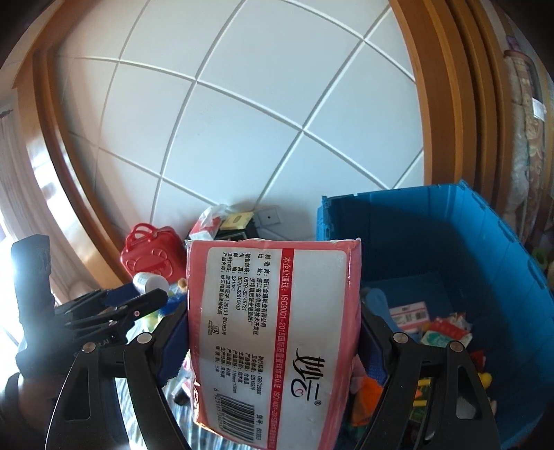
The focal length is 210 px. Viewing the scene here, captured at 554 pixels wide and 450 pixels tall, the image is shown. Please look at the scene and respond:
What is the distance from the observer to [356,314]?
7.6cm

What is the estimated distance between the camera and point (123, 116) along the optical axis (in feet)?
2.072

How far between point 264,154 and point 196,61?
449mm

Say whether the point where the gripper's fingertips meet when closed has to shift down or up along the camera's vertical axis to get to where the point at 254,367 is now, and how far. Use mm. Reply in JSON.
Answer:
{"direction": "down", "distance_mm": 17}

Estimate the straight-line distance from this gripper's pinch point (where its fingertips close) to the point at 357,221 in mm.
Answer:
456

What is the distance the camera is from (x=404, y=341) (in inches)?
2.59

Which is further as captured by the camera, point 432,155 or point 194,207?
point 194,207

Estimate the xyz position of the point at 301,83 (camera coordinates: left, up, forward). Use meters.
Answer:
(-0.092, 0.504, 0.565)

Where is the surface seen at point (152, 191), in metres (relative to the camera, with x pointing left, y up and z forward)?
(0.543, 0.205, 0.838)

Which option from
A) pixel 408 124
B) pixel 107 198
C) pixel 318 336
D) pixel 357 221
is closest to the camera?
pixel 318 336

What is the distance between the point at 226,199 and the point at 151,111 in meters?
0.493

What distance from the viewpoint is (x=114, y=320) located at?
0.129 m

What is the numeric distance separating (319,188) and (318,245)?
742mm

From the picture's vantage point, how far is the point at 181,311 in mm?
91

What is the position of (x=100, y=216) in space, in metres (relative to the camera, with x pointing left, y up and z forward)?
(0.893, 0.104, 0.836)

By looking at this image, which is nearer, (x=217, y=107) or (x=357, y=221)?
(x=357, y=221)

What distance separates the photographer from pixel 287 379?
73 mm

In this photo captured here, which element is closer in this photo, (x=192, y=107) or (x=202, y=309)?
(x=202, y=309)

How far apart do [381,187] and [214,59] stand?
2.569 ft

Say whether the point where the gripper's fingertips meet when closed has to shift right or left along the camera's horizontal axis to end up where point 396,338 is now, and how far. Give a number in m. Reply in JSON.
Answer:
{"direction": "right", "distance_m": 0.048}

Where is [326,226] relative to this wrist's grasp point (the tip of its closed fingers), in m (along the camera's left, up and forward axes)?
(-0.100, 0.056, 0.268)

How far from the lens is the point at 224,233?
2.529 ft

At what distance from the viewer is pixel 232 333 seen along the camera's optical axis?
8.3 cm

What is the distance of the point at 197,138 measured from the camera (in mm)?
698

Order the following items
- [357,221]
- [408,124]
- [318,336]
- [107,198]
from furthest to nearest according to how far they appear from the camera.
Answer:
[107,198], [408,124], [357,221], [318,336]

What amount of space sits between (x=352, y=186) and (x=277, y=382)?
79.4 cm

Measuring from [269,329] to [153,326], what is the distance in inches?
25.25
